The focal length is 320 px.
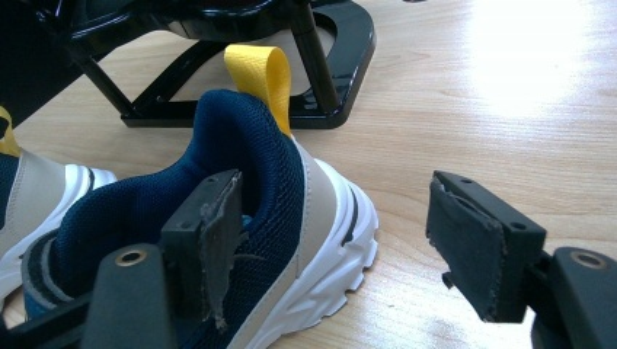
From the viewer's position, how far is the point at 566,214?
154 millimetres

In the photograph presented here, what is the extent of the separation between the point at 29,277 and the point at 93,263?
0.03 m

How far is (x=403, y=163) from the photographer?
206mm

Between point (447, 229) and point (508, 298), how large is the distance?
0.078 ft

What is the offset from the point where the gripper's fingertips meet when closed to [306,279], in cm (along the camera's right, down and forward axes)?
(-0.9, 3.9, 2.4)

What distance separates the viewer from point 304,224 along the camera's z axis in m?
0.13

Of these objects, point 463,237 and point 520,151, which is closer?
point 463,237

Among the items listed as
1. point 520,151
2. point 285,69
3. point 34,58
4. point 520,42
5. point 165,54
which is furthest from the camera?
point 34,58

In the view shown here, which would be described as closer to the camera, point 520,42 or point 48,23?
point 520,42

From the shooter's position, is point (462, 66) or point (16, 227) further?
point (462, 66)

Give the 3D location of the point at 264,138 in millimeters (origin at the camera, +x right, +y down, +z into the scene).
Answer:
(-15, -12, 112)

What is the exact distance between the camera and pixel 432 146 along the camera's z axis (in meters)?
0.21

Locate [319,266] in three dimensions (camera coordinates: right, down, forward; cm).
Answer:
(0.5, 4.1, 14.0)

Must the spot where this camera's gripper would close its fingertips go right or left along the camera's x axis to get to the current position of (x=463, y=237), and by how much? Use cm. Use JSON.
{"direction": "right", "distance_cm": 3.2}

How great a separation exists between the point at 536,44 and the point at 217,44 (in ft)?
1.15

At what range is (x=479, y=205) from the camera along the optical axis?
0.08 m

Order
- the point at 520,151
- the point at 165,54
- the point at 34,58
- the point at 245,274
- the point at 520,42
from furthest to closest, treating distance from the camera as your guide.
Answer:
the point at 34,58, the point at 165,54, the point at 520,42, the point at 520,151, the point at 245,274

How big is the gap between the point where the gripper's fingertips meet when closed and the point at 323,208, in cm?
2.8

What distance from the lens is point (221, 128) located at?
12.7cm

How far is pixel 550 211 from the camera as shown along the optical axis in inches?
6.21

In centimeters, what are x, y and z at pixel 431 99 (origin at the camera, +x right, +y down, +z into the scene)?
(9.3, -5.6, 23.6)

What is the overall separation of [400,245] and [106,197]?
0.14 metres

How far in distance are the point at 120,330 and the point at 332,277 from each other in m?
0.11

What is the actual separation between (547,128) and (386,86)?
11.8 centimetres

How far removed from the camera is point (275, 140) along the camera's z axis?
4.49 inches

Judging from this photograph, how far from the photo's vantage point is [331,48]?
0.31m

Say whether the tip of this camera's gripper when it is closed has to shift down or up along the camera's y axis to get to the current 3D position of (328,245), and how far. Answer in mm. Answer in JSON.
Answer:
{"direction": "down", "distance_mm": 25}
